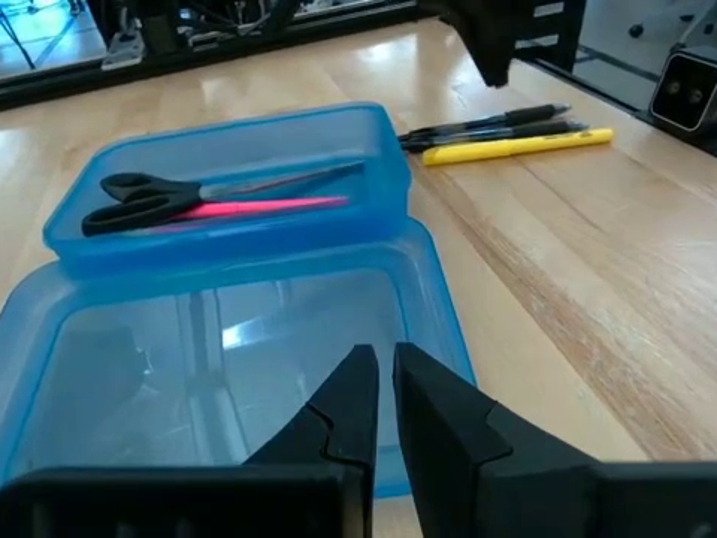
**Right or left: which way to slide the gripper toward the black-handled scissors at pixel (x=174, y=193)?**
The answer is left.

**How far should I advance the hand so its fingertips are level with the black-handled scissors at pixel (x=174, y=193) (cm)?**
Still 22.6 centimetres.

